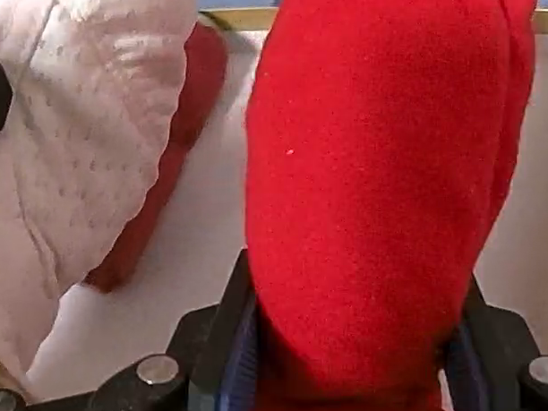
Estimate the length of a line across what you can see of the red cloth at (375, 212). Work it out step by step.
Physical size ≈ 4.6 cm
Endpoints: (245, 193), (490, 230)
Apparent size = √((490 - 245)² + (230 - 193)²) = 248 px
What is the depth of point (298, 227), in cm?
9.2
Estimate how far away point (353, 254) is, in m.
0.09
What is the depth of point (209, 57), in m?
0.28
